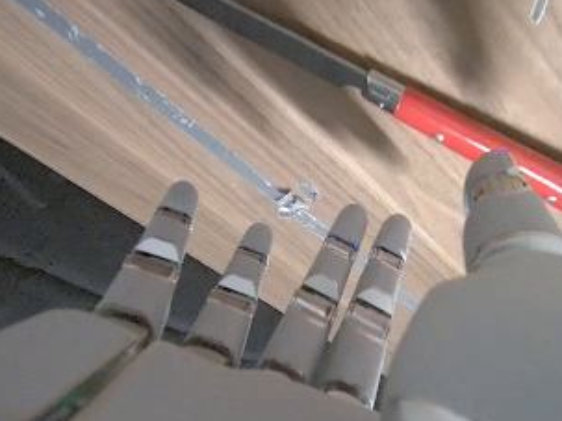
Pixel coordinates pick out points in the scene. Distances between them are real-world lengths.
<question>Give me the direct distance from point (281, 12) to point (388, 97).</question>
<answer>4.8 cm.</answer>
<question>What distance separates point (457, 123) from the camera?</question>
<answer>15.4 cm.</answer>
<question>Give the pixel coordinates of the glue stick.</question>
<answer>No glue stick in this image.</answer>
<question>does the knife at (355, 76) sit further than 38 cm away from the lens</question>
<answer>No.</answer>
